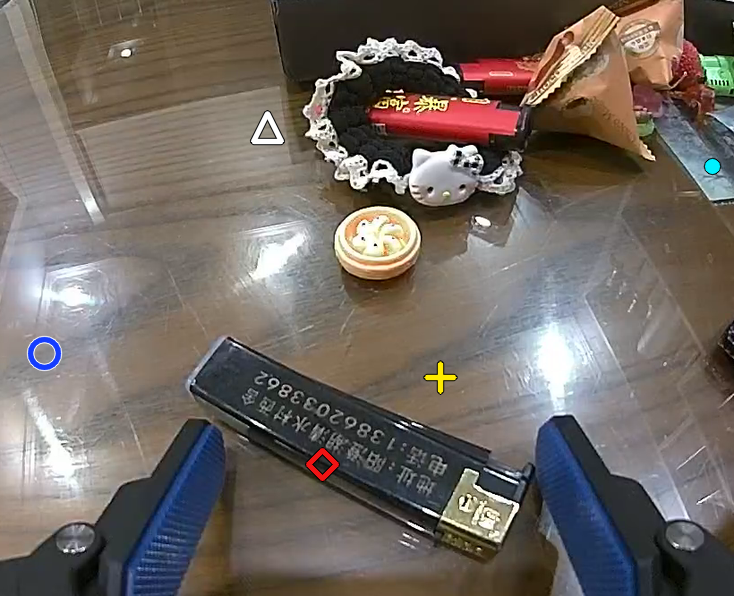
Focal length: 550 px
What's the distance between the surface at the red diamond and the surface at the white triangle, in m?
The actual distance between the surface at the red diamond and the surface at the white triangle is close to 0.140 m.
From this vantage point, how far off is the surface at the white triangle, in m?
The camera is separated from the surface at the white triangle by 0.205 m.
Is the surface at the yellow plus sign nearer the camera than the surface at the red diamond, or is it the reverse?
From the camera's viewpoint, the closer of the surface at the yellow plus sign and the surface at the red diamond is the surface at the red diamond.
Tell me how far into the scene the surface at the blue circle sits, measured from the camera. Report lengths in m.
The range from the camera to the surface at the blue circle is 0.146 m.
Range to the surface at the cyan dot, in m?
In camera coordinates, the surface at the cyan dot has a depth of 0.190 m.
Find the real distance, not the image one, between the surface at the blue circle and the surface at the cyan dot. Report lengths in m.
Between the surface at the blue circle and the surface at the cyan dot, the distance is 0.253 m.
